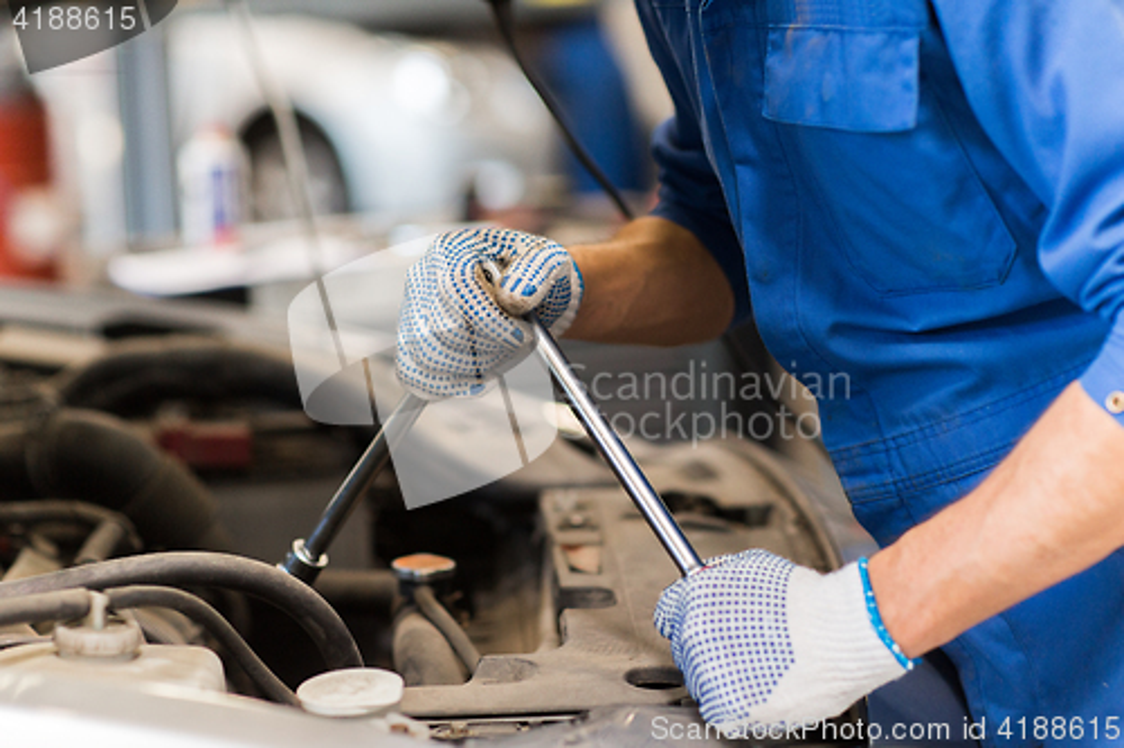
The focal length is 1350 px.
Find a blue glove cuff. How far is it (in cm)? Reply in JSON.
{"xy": [877, 621], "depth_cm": 84.5}
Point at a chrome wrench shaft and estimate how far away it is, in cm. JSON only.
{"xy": [617, 454], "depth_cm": 100.3}
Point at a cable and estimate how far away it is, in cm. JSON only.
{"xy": [212, 627], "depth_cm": 95.0}
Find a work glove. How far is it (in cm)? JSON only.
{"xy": [776, 641], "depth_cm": 86.5}
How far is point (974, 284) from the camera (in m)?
0.939
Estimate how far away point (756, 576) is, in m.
0.897
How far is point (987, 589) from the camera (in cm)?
80.9
